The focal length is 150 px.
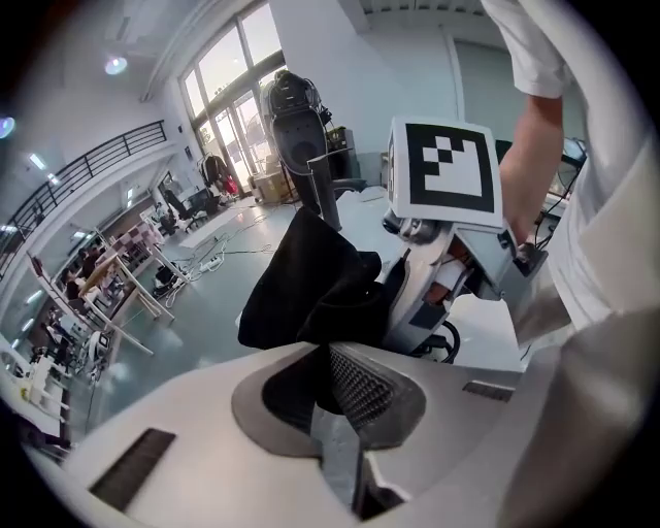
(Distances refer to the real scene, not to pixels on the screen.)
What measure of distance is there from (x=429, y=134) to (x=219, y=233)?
277.5cm

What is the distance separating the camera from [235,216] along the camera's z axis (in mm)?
2666

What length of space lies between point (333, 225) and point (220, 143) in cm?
484.3

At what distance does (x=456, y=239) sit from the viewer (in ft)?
0.276

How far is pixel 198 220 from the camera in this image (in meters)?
3.498

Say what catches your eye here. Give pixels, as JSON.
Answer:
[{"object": "office chair", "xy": [298, 135]}, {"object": "bag", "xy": [308, 299]}]

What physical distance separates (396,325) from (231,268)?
1.497m

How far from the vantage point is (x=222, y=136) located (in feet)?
9.208

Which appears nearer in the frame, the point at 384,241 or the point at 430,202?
the point at 430,202

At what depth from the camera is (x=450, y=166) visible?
68mm

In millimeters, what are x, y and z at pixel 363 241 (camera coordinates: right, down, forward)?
(92, -57, 395)

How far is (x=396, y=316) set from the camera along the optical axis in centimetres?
11.4

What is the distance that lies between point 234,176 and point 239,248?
10.562 ft

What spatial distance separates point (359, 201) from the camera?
1.684 ft

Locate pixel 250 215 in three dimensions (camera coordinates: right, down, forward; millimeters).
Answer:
(-1335, -840, 2450)

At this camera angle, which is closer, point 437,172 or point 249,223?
point 437,172

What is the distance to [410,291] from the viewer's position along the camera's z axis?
0.107 metres

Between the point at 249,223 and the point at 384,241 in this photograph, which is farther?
the point at 249,223
